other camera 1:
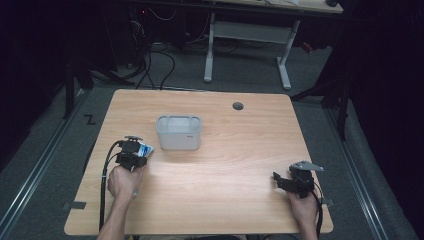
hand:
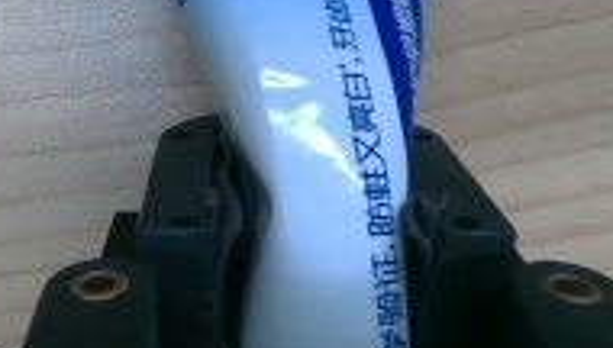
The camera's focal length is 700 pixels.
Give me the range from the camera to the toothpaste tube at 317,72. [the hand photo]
8.0 cm

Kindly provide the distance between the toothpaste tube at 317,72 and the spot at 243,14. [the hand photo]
1.1 cm

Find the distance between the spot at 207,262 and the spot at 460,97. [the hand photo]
6.8 cm

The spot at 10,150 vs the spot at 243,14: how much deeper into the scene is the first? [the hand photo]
3.8 cm

